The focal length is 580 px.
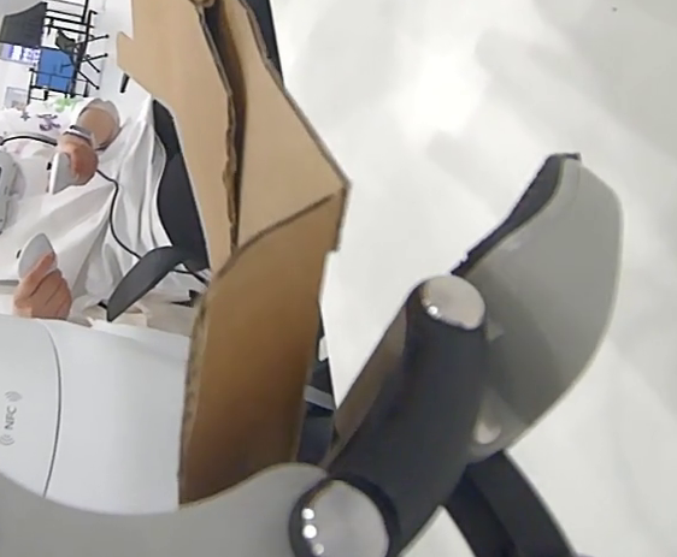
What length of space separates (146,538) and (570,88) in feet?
0.791

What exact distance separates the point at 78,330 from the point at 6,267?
0.484 meters

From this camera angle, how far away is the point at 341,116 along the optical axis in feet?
1.358

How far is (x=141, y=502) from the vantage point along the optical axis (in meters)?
0.485

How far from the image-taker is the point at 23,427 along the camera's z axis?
42.2cm

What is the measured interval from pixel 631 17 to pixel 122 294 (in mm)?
774

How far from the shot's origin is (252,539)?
0.066 m

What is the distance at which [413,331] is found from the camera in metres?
0.084

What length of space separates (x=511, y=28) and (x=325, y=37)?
190mm

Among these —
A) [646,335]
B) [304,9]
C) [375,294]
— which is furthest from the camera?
[304,9]

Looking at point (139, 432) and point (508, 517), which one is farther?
point (139, 432)

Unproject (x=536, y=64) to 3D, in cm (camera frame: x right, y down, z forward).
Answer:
(8.7, -9.3, 26.3)

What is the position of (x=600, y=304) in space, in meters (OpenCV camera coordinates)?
(0.034, 0.003, 0.090)

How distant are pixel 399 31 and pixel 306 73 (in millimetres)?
128

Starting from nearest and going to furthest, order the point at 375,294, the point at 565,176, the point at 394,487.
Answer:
the point at 394,487, the point at 565,176, the point at 375,294

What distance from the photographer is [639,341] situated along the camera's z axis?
233 mm

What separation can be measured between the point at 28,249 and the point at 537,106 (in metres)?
0.863

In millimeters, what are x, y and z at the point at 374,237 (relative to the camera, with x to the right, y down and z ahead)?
(22, -27, 382)

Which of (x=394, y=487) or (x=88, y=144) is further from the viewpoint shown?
(x=88, y=144)

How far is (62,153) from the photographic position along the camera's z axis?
915 millimetres

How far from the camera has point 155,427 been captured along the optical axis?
511mm

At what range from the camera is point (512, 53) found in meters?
0.274
